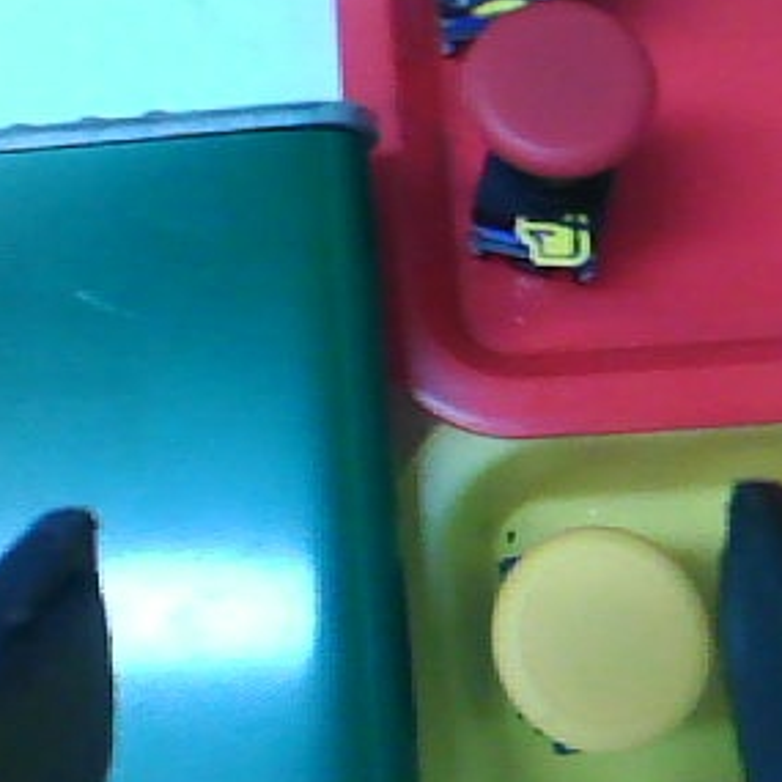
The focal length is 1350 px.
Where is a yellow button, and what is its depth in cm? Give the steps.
Location: (596, 626)
Edges: (600, 528), (600, 750)
Span in pixels = 750 - 528 = 222 px
Actual span ~ 3.7 cm
Depth = focal length * actual span / span in pixels = 1350 * 3.7 / 222 = 22.5 cm
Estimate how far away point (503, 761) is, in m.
0.30
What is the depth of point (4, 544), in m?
0.25
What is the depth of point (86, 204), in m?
0.27
